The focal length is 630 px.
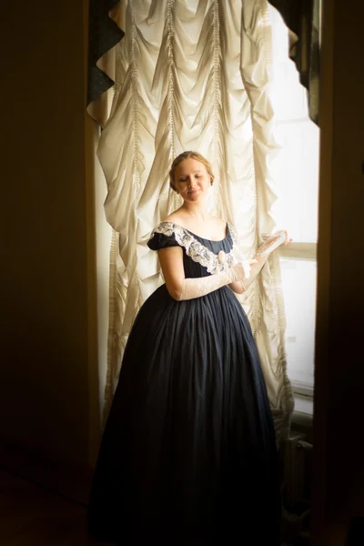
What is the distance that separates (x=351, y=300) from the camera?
1732 mm

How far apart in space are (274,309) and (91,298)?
2.65 feet

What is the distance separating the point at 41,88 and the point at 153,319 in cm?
121

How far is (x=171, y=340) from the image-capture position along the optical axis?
6.32 feet

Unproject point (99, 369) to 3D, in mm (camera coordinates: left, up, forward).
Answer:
(328, -386, 2490)

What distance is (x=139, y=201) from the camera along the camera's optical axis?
86.4 inches

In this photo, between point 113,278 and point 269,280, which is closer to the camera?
point 269,280

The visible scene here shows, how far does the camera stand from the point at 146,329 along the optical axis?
201 centimetres

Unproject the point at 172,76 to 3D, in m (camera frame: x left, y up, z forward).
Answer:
(0.03, 0.66, 2.10)

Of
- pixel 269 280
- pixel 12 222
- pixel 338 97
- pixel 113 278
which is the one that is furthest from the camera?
pixel 12 222

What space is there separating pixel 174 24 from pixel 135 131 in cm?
39

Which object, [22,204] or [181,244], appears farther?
[22,204]

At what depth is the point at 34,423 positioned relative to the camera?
9.25 ft

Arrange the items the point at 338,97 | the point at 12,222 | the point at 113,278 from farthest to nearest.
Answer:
the point at 12,222 → the point at 113,278 → the point at 338,97

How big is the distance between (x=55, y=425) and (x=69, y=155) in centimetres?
116

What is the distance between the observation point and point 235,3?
197cm

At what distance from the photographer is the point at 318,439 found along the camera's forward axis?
183 cm

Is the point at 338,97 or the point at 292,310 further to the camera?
the point at 292,310

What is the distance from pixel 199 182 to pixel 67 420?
4.20 feet

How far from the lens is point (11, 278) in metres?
2.86

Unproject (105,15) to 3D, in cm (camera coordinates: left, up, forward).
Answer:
(27, 92, 223)

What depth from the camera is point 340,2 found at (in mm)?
1673

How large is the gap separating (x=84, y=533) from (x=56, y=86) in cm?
173
